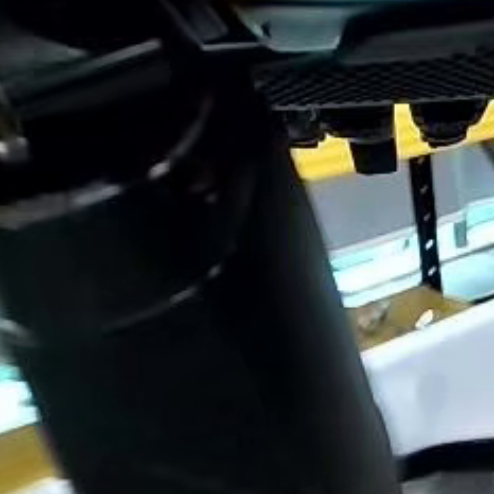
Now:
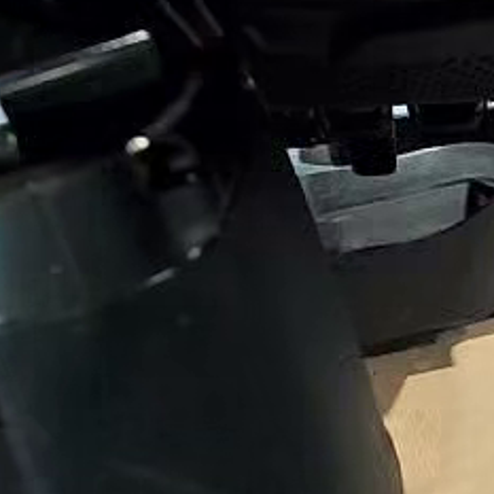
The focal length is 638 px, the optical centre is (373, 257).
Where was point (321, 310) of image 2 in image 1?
on the gripper
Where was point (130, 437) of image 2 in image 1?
on the gripper
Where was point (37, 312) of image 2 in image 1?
on the gripper
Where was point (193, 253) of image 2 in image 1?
on the gripper
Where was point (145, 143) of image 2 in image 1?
on the gripper
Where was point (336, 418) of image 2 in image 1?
on the gripper
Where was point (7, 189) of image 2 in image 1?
on the gripper
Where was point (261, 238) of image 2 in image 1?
on the gripper
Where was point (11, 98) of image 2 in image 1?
on the gripper
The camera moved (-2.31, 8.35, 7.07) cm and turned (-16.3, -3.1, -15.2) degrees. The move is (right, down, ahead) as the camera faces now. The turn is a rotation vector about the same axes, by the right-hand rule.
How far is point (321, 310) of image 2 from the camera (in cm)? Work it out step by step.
Same point in image 1: it moves with the camera, so can't triangulate
Depth by eye ≈ 6.0 cm
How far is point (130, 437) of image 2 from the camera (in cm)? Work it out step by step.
Same point in image 1: it moves with the camera, so can't triangulate
Depth by eye ≈ 5.1 cm
